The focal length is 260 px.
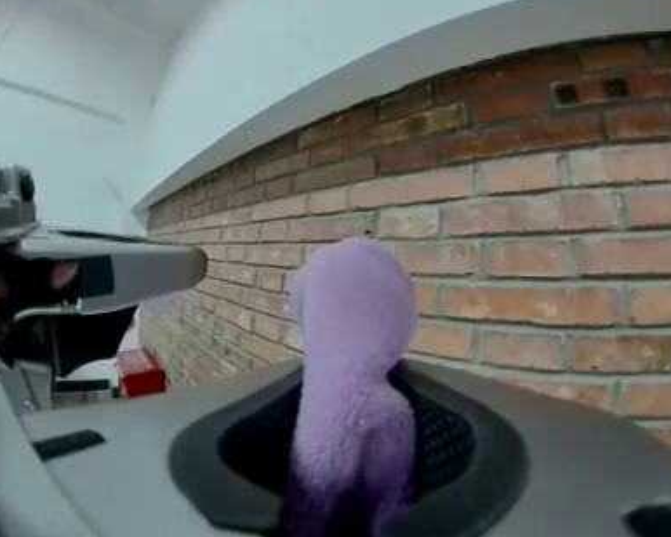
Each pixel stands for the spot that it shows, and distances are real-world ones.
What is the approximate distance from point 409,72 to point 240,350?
755mm

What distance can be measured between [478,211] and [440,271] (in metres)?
0.103

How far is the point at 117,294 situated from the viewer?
0.089 m

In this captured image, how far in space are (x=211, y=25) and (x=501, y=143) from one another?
1636 millimetres

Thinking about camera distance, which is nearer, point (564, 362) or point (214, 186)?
point (564, 362)

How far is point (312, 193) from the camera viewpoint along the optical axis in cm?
55.4

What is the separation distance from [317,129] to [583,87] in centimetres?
52.2

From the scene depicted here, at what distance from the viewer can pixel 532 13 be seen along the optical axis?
6.56 inches

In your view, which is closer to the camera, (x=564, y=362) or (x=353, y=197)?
(x=564, y=362)

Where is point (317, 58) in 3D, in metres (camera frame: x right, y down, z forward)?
(-0.038, -0.359, 0.364)

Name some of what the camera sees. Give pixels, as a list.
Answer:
- purple cloth (350,311)

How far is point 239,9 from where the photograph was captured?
28.71 inches

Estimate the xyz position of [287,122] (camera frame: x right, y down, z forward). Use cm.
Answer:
(-10.9, -31.4, 51.1)

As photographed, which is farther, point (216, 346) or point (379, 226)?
point (216, 346)

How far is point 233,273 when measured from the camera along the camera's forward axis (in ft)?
2.493

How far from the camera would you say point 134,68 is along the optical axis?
5.189 ft

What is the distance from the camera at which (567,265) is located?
9.92 inches

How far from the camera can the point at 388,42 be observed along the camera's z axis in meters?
0.270
